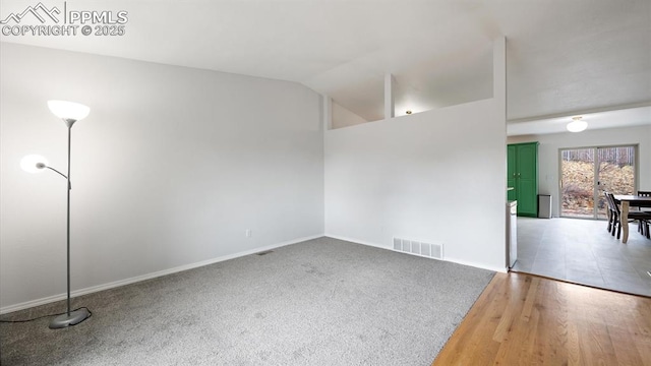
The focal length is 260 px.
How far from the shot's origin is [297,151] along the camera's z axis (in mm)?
4898

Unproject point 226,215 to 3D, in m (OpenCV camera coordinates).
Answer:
(-1.52, 0.49, 3.94)

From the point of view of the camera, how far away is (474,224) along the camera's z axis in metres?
3.44

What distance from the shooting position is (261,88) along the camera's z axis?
436 cm

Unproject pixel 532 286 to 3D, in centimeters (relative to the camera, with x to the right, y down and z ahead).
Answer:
(224, 112, 279)

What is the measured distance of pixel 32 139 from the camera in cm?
259

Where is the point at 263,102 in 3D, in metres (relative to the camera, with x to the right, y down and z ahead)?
(-1.05, -1.38, 4.38)

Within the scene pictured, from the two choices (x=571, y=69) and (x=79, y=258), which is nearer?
(x=79, y=258)

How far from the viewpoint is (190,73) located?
3.59 metres

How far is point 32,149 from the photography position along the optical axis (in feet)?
8.50

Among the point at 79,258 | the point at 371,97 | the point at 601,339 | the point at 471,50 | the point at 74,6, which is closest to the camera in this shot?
the point at 601,339

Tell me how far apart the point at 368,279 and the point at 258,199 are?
223 cm

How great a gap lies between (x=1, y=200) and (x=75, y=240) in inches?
27.0

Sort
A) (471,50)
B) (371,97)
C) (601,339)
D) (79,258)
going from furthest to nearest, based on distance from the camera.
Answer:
(371,97) > (471,50) > (79,258) > (601,339)

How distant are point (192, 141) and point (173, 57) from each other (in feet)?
3.51

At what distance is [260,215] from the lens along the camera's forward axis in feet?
14.3

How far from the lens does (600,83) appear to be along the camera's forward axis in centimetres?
402

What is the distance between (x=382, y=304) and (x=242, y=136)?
3149 millimetres

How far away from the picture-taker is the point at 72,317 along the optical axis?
2.26 m

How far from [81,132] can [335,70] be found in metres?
3.46

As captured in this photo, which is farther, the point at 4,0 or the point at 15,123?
the point at 15,123

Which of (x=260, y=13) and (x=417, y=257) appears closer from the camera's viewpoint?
(x=260, y=13)

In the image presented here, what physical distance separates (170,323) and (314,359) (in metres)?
1.33
